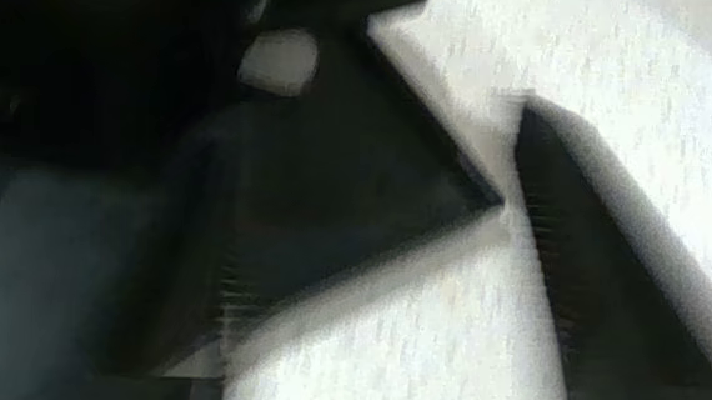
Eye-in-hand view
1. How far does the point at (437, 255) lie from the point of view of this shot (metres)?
Approximately 0.282m.
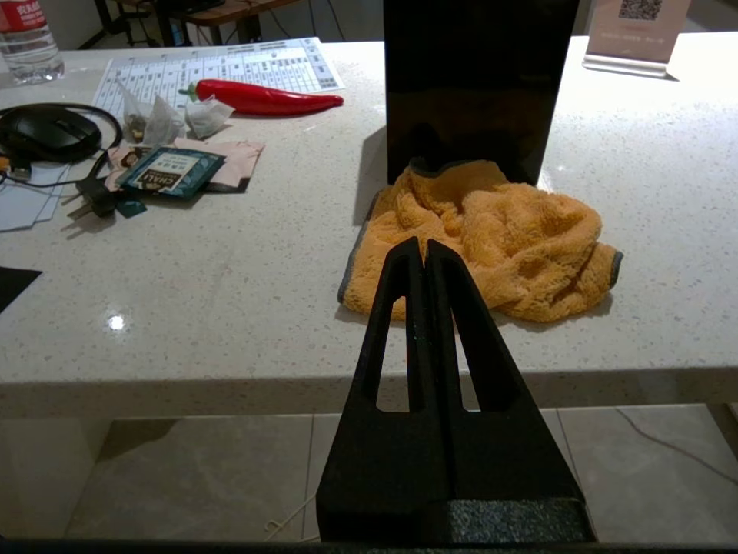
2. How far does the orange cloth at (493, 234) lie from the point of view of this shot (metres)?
Approximately 0.352m.
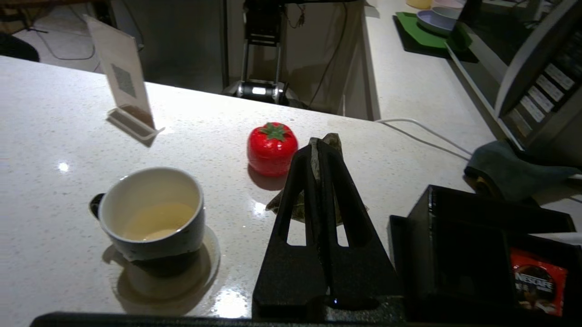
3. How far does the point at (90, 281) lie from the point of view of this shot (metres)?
Approximately 0.310m.
